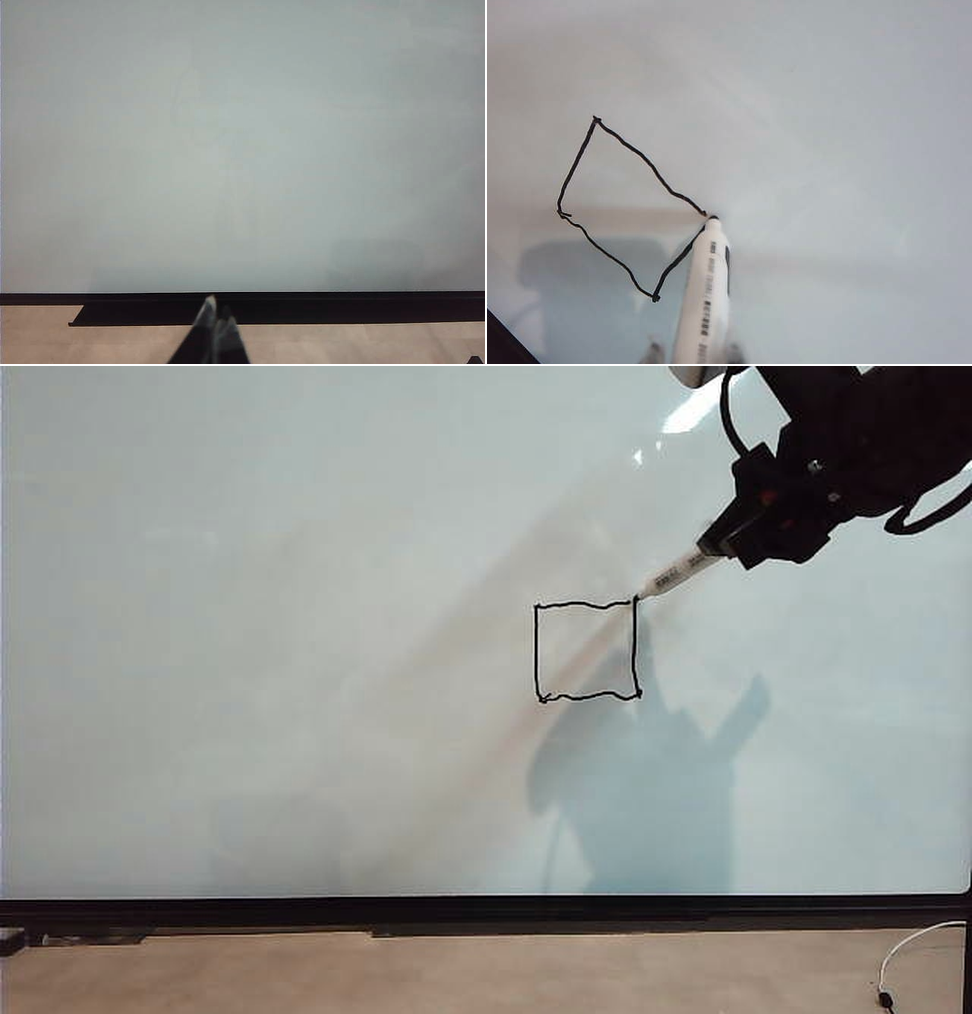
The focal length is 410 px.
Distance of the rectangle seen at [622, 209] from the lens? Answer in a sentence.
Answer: The depth is 21.0 centimetres.
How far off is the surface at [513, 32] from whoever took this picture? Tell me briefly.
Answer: Roughly 20.4 centimetres from the viewpoint.
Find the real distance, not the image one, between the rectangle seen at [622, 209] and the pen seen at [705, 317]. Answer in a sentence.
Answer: It's about 11.8 centimetres.
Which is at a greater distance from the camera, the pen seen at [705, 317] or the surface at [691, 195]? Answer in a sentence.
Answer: That's the surface at [691, 195].
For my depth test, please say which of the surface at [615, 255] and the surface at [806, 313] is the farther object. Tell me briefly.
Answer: Farther: the surface at [615, 255]
